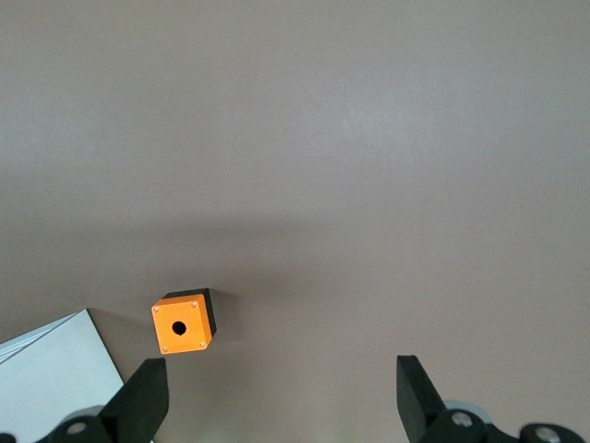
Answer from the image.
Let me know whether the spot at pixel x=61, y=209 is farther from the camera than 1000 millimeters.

no

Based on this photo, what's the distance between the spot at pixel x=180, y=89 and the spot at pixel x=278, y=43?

164 millimeters

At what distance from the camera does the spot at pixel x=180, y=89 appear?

596 millimeters

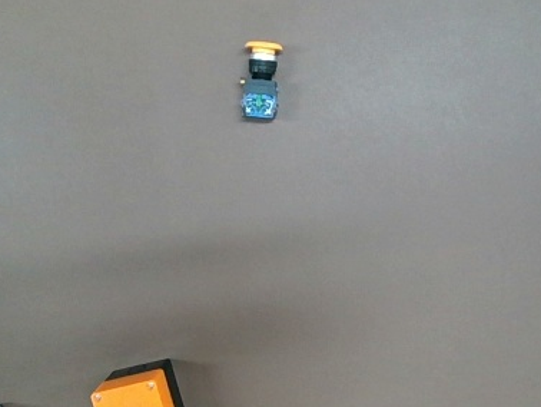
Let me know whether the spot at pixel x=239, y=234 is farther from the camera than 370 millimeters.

yes

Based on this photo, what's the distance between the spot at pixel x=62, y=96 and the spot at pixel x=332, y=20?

303 millimeters

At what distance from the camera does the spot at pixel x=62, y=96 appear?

623 millimeters

